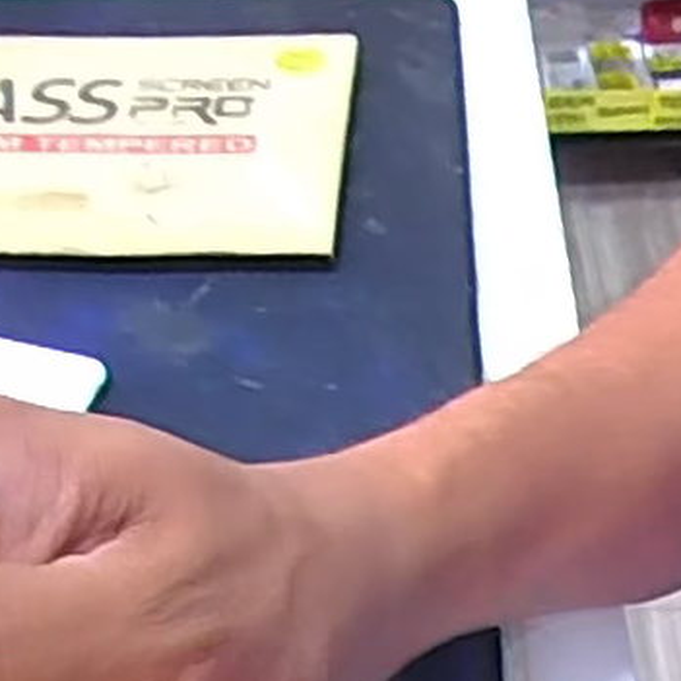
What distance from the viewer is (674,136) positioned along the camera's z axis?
210.1 centimetres

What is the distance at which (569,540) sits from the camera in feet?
0.853

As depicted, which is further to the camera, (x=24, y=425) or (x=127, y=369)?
(x=127, y=369)

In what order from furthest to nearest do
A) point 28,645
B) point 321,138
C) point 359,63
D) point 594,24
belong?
1. point 594,24
2. point 359,63
3. point 321,138
4. point 28,645

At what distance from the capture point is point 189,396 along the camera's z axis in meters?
0.358

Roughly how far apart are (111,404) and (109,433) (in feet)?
0.537

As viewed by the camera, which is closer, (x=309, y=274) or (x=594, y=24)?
(x=309, y=274)

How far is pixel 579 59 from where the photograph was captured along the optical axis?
213.2 centimetres

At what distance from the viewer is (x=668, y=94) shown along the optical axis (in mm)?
2054

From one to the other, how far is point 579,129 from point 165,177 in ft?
5.627

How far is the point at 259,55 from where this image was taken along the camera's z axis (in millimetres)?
473

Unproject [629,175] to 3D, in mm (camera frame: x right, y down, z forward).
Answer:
(494, -281, 2161)

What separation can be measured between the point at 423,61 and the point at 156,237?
14.9 cm

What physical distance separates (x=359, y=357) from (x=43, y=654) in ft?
0.701

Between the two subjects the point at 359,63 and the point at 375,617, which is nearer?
the point at 375,617

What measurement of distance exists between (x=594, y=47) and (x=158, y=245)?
1.833 meters

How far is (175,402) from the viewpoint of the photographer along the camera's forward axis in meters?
0.356

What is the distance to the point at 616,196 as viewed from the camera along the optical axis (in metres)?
2.167

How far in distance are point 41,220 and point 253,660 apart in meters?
0.252

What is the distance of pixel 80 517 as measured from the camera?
0.609 feet

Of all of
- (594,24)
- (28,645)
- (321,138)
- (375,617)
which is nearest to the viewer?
(28,645)

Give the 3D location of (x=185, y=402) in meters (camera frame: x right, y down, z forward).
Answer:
(-0.044, 0.018, 0.356)

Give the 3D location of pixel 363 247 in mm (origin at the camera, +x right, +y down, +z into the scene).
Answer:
(8, -30, 409)
